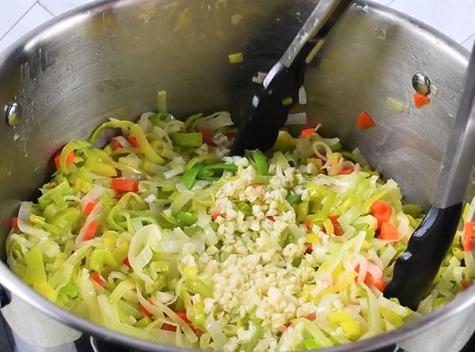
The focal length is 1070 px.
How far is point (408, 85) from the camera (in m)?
0.62
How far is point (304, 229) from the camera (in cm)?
60.2
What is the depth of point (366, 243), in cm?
58.2
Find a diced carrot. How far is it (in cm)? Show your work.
Position in the image: (381, 212)
Edge pixels: (379, 199), (380, 228)
Size in pixels = sqrt((380 - 379)^2 + (228 - 199)^2) = 29 px
Physical size ≈ 1.6 cm
Depth = focal length * physical size / size in pixels = 1070 * 1.6 / 29 = 59.0 cm
